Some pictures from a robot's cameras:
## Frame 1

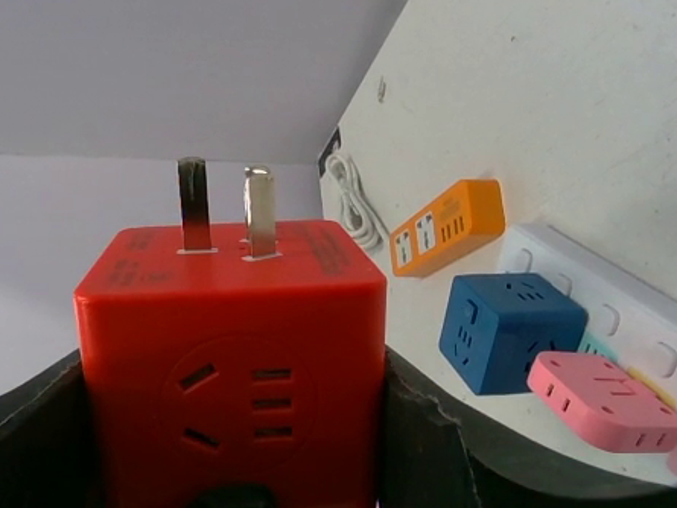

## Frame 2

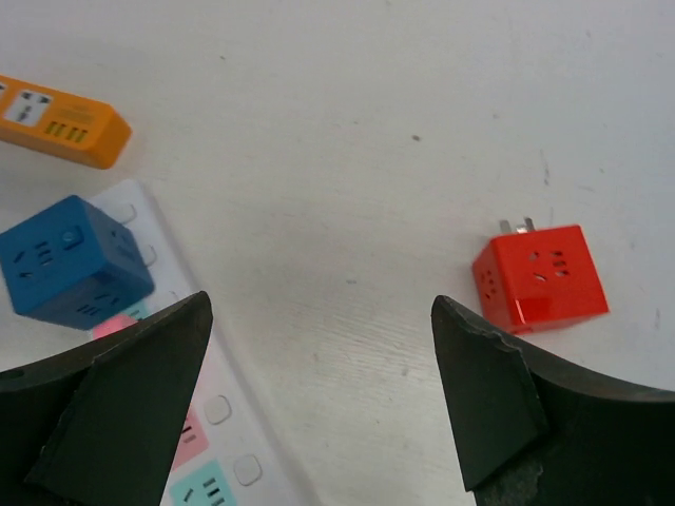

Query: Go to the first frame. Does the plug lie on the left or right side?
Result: left
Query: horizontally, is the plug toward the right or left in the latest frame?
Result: left
